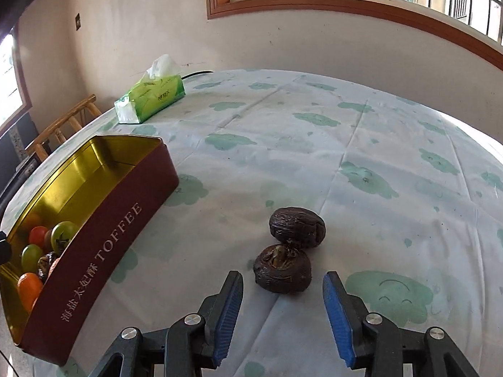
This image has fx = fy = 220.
the brown round fruit seen at <282, 268> width estimate: 1.4in
the green tissue pack depth: 13.0in
